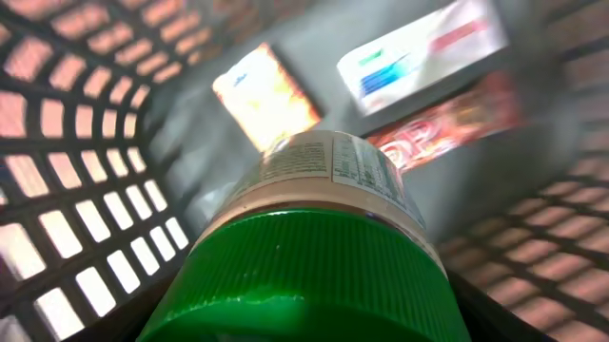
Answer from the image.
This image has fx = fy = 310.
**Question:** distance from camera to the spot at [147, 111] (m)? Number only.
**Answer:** 0.258

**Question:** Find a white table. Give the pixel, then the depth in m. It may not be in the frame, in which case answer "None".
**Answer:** None

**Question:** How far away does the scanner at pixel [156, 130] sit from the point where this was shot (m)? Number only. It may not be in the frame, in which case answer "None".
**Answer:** None

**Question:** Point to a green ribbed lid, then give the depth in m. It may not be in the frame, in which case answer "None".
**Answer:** [304, 284], 0.055 metres

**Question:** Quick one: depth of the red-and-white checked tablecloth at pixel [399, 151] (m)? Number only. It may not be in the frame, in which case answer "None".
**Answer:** None

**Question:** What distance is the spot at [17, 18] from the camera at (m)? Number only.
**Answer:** 0.131

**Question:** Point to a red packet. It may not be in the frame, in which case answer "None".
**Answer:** [447, 123]

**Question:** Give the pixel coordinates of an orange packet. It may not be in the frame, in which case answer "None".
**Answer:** [266, 95]

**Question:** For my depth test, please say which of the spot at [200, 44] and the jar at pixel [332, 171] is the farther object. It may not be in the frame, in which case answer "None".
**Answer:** spot at [200, 44]

